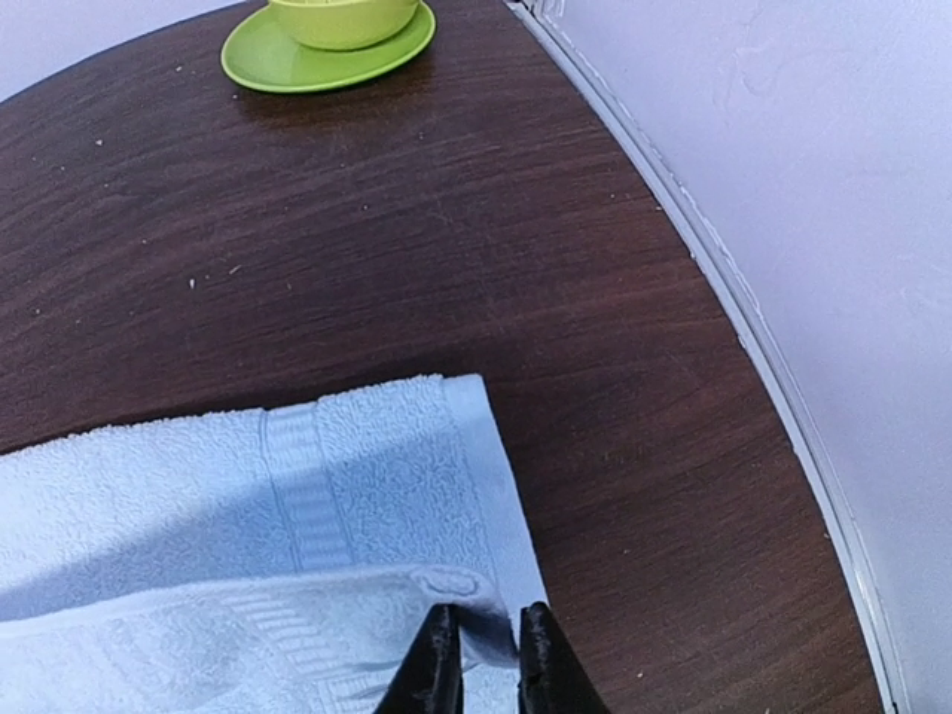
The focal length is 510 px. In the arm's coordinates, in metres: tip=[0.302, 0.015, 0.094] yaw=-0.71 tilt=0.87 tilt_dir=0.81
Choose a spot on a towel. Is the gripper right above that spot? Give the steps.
Towel: at (302, 643)
Where the gripper would land: (479, 608)
Offset right in the picture ≈ -0.060 m
Offset up in the picture ≈ -0.016 m
Picture right, in the arm's axes = (cos(yaw), sin(yaw)) = (cos(-0.71), sin(-0.71)) = (0.758, -0.652)
Picture up, in the arm's axes = (-sin(yaw), cos(yaw)) = (0.652, 0.758)
Move = offset right × picture right + offset up × picture up = -0.060 × (0.758, -0.652) + (-0.016) × (0.652, 0.758) = (-0.056, 0.027) m
Target = tip + move = (0.302, 0.015) + (-0.056, 0.027) = (0.246, 0.042) m
Distance to move = √((-0.056)² + 0.027²) = 0.062 m
Lined up (within 0.02 m)? 0.062 ≥ 0.02, so no
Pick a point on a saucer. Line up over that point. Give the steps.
Saucer: at (262, 58)
Where the gripper would land: (479, 608)
Offset right in the picture ≈ -0.148 m
Offset up in the picture ≈ 0.317 m
Picture right, in the arm's axes = (cos(yaw), sin(yaw)) = (cos(-0.71), sin(-0.71)) = (0.758, -0.652)
Picture up, in the arm's axes = (-sin(yaw), cos(yaw)) = (0.652, 0.758)
Move = offset right × picture right + offset up × picture up = -0.148 × (0.758, -0.652) + 0.317 × (0.652, 0.758) = (0.095, 0.337) m
Target = tip + move = (0.302, 0.015) + (0.095, 0.337) = (0.397, 0.352) m
Distance to move = √(0.095² + 0.337²) = 0.350 m
Lined up before the move (within 0.02 m)? 0.350 ≥ 0.02, so no
